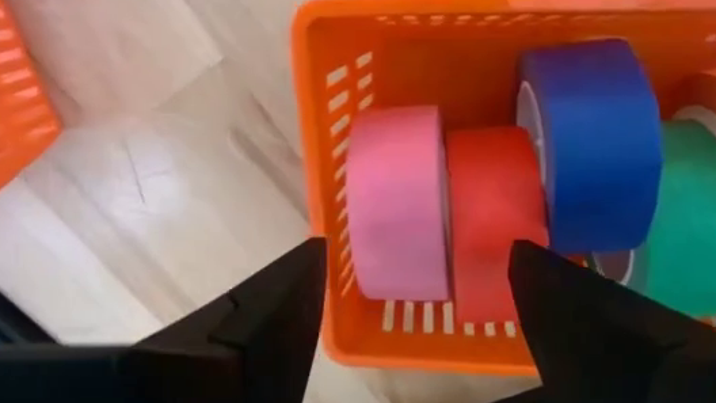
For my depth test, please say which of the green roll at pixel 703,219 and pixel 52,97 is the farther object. Pixel 52,97
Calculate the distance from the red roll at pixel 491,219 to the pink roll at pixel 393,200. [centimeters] Around 2.5 centimeters
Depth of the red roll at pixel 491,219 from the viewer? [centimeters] Around 10.8 centimeters
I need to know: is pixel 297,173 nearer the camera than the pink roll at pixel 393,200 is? Nope
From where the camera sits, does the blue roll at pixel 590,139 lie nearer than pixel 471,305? Yep
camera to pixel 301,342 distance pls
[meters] Around 0.087 meters
